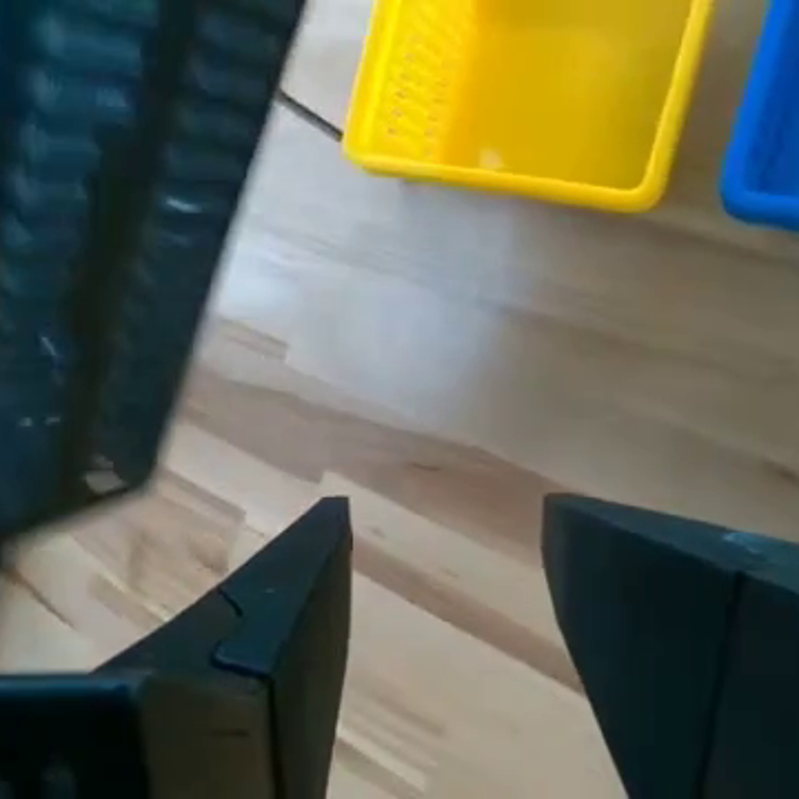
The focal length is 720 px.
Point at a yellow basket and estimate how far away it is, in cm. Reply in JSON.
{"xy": [520, 98], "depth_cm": 34.6}
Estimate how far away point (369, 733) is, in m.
0.378
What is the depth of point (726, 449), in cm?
30.7
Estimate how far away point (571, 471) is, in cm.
33.5
